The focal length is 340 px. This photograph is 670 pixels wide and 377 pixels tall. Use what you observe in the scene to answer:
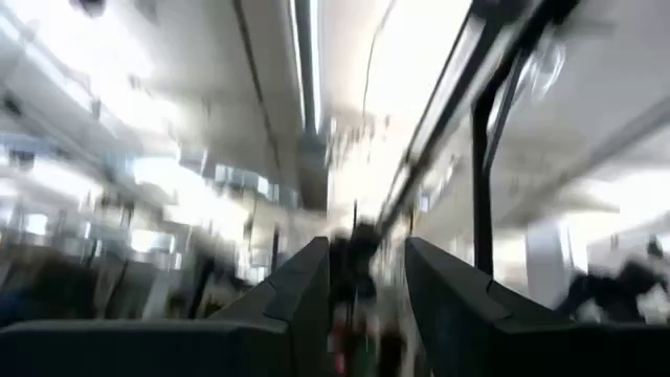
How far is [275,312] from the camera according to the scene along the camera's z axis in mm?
61

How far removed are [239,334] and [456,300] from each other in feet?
0.16

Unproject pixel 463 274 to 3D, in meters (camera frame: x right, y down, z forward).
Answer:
(0.029, 0.019, 0.077)

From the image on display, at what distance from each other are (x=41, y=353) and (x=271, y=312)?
0.105 ft

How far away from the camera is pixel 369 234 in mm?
715

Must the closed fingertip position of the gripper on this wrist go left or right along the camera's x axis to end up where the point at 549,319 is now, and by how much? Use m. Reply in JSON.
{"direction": "right", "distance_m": 0.025}

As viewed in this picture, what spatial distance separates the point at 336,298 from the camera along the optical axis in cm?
62.9

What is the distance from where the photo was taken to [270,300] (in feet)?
0.21

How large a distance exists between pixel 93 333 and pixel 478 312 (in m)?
0.06

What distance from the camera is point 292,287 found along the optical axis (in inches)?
2.79

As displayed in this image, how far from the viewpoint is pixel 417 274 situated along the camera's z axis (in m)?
0.09

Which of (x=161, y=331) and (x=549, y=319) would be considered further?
(x=549, y=319)

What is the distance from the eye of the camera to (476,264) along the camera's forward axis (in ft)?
2.72

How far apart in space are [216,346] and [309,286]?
0.04m

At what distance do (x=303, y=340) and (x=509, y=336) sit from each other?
0.123 feet

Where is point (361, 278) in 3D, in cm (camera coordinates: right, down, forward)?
(4.4, 16.2, 63.8)

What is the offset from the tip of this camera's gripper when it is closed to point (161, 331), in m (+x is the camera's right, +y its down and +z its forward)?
(-0.029, -0.004, -0.074)

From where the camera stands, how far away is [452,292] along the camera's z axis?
0.234 ft

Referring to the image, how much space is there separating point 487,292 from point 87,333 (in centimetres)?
6.6

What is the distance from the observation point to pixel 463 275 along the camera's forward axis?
0.08m

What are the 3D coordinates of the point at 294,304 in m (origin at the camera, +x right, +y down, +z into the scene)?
(-0.008, 0.021, 0.064)

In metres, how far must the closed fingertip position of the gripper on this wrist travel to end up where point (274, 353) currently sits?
0.06
